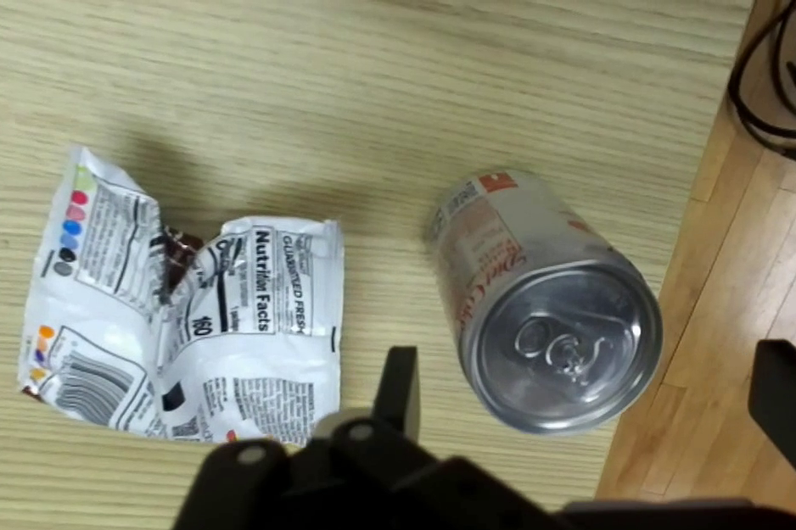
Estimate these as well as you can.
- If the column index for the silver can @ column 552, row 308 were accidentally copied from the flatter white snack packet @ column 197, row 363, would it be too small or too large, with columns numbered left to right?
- Too small
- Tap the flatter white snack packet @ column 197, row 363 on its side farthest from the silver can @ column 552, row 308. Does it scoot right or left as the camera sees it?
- Right
